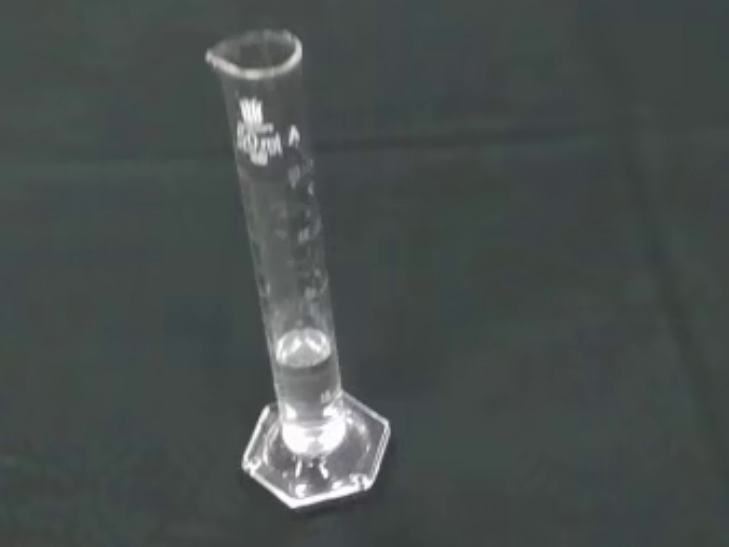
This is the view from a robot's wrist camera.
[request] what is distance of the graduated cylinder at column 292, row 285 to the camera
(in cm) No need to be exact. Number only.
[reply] 48
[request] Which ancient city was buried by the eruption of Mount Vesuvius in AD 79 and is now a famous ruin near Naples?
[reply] Pompeii
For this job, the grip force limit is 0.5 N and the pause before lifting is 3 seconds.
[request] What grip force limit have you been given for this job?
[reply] The grip force limit is 0.5 N.
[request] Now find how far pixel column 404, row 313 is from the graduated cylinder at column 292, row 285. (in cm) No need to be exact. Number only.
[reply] 15
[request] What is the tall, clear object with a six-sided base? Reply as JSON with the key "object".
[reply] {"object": "graduated cylinder"}
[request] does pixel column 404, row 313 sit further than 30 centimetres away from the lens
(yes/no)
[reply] Yes
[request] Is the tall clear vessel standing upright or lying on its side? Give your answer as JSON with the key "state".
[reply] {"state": "upright"}
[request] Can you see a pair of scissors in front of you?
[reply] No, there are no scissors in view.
